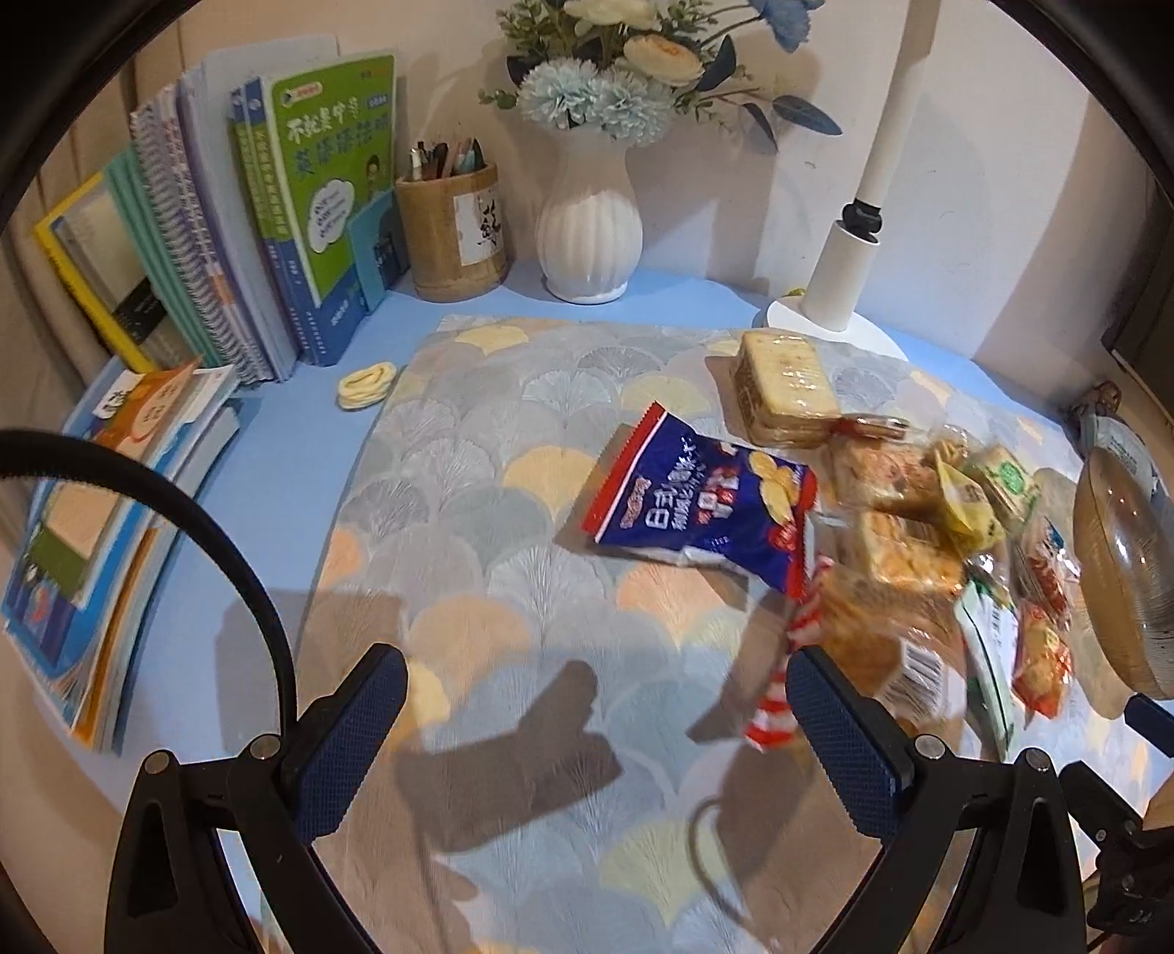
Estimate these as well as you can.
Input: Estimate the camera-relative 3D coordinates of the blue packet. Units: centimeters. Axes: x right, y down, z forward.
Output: (4.9, -0.9, 21.3)
